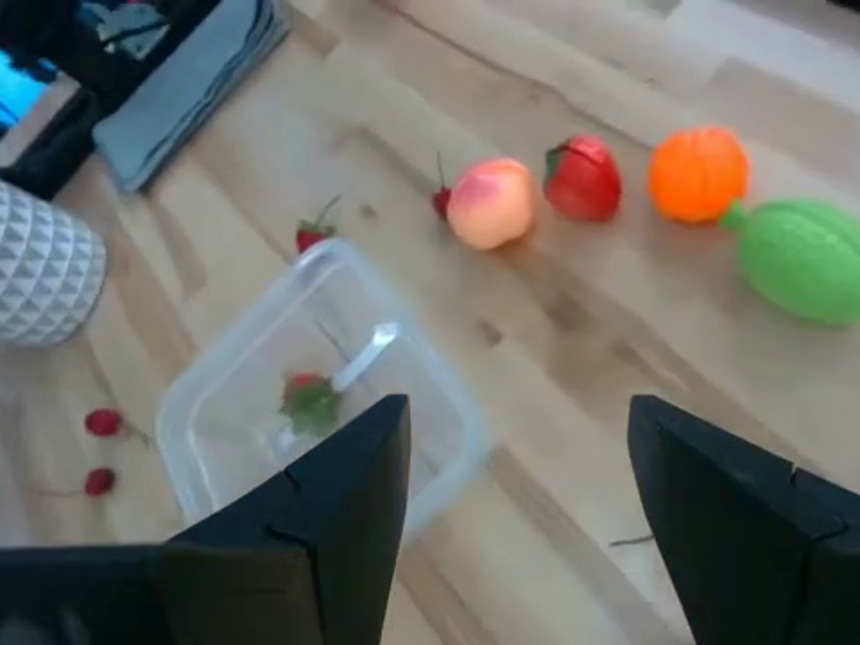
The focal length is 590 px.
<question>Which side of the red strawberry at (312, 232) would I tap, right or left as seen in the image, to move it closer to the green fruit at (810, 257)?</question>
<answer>left</answer>
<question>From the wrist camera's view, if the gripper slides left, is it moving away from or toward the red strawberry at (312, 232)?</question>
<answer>toward</answer>
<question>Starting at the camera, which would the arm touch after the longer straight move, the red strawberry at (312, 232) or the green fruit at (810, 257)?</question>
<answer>the red strawberry</answer>
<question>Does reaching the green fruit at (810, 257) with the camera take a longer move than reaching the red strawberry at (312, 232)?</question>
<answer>no</answer>
